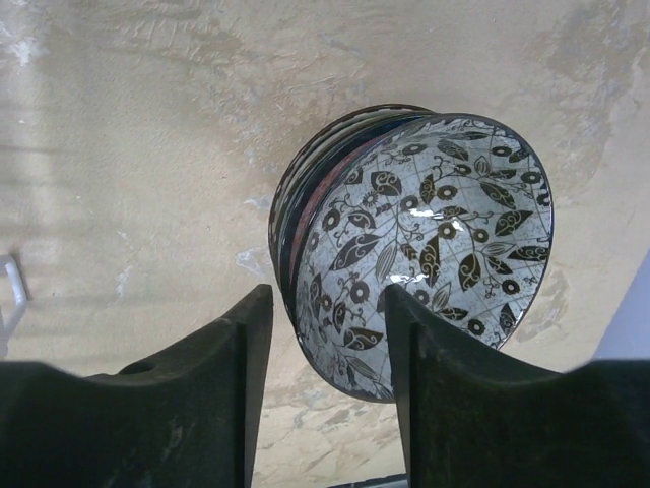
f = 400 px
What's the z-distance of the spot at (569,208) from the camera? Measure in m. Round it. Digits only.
0.31
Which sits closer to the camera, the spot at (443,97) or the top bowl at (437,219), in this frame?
top bowl at (437,219)
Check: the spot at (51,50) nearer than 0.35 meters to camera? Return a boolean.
true
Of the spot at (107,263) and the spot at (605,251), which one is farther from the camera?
spot at (605,251)
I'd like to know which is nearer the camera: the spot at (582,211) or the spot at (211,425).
spot at (211,425)
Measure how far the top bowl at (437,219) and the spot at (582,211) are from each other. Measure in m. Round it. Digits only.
0.19
